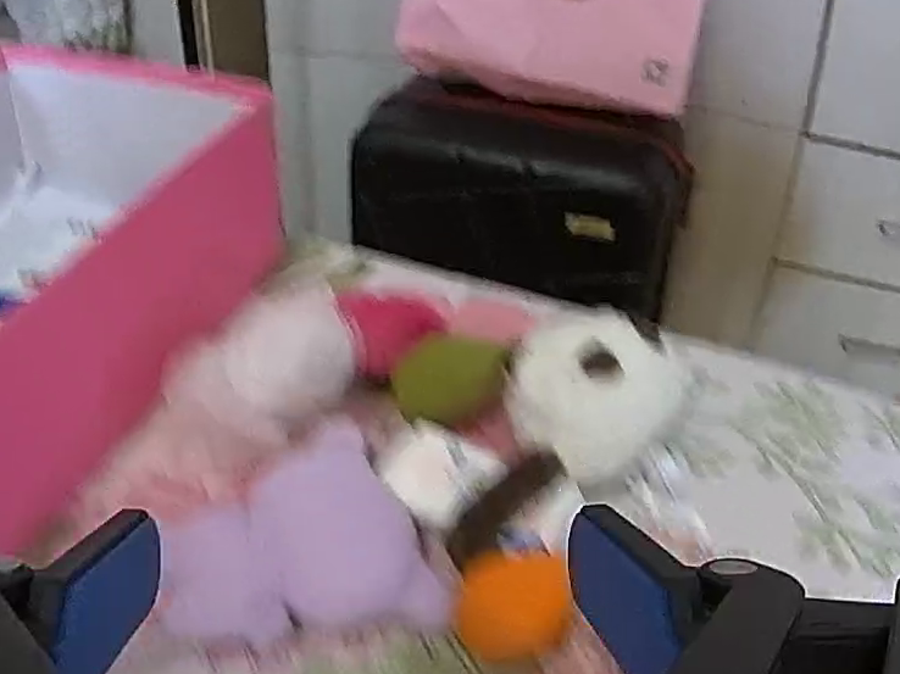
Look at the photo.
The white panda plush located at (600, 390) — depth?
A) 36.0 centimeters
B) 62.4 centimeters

A

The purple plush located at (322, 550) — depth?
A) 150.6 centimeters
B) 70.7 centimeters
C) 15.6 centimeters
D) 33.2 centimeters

D

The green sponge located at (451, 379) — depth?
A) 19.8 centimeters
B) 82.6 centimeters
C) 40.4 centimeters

C

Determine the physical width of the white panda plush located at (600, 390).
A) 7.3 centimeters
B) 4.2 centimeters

A

